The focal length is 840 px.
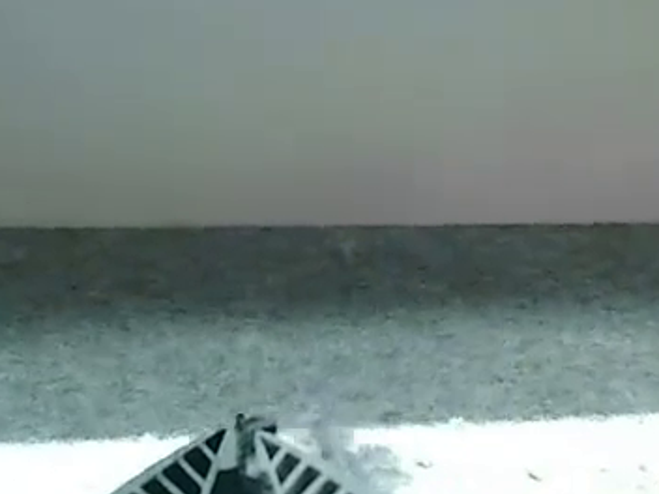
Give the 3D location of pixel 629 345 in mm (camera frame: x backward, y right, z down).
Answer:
(-417, 146, 48)

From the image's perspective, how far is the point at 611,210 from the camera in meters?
0.54

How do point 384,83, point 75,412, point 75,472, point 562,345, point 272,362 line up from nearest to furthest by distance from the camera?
point 75,472, point 75,412, point 272,362, point 562,345, point 384,83

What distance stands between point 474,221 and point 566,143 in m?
0.07

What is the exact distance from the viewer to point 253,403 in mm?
348

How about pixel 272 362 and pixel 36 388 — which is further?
pixel 272 362

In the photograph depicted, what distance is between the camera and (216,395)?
0.35 m

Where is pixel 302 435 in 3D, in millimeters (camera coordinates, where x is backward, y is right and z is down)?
(-333, -11, 75)

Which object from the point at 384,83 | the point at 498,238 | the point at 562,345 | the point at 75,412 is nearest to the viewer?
the point at 75,412

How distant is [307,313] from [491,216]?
161 millimetres

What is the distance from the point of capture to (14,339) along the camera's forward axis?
0.37m

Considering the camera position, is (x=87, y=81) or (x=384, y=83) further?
(x=384, y=83)

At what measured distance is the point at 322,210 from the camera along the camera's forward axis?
49.8 centimetres

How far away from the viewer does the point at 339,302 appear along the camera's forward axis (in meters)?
0.43

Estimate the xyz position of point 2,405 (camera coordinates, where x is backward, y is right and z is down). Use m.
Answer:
(-0.331, -0.131, 0.063)

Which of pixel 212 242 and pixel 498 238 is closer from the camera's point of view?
pixel 212 242

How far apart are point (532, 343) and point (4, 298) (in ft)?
0.84

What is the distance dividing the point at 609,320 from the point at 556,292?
0.03 meters

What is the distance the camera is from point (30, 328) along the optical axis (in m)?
0.38

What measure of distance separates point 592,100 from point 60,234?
1.012 ft

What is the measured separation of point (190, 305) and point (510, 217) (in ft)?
0.71

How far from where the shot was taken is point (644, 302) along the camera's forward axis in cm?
45.6

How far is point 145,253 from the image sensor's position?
1.480 ft
